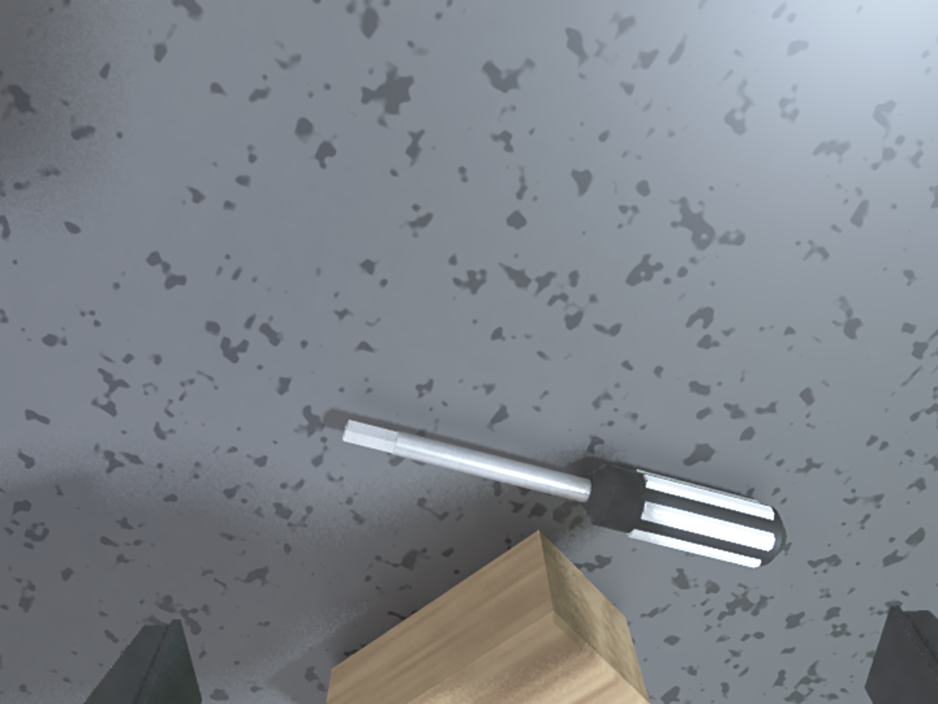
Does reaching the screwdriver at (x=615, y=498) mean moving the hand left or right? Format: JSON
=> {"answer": "right"}
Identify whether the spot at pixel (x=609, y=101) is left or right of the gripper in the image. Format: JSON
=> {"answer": "right"}
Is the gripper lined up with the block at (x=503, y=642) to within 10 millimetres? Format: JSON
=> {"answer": false}
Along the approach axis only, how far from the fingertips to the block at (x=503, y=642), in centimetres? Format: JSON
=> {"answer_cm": 2.6}
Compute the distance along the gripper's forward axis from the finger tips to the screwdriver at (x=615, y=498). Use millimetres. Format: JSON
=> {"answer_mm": 41}
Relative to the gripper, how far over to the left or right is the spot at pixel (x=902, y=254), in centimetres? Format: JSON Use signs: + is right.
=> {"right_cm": 7.1}
